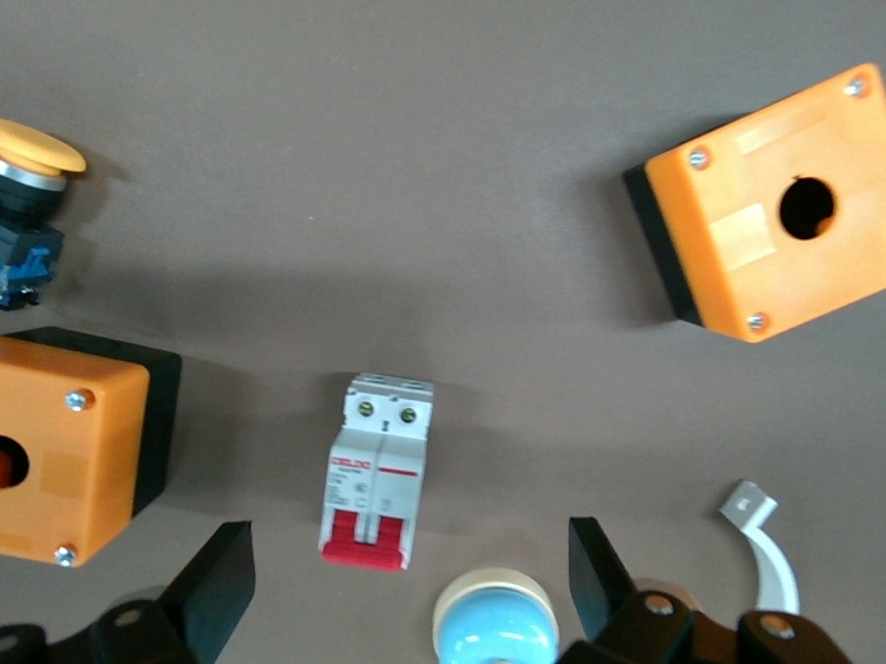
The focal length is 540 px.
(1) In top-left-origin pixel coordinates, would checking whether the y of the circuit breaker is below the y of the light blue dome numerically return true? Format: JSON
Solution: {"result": "yes"}
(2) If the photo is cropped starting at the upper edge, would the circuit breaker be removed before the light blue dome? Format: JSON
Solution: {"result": "yes"}
